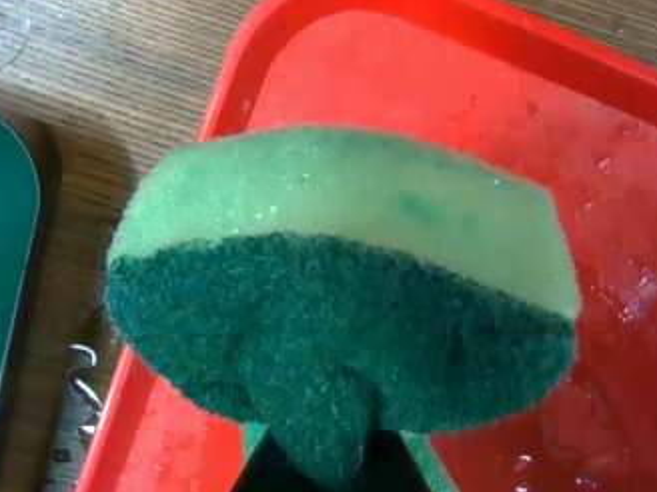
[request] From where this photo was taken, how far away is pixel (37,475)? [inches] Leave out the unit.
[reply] 9.8
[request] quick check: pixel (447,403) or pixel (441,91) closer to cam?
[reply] pixel (447,403)
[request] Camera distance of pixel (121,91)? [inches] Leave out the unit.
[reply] 8.5
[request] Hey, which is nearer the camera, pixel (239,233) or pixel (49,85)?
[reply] pixel (239,233)
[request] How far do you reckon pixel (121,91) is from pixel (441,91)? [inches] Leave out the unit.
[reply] 4.3
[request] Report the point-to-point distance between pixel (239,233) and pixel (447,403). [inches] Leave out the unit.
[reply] 1.3
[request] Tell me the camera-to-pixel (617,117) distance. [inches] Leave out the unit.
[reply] 8.9
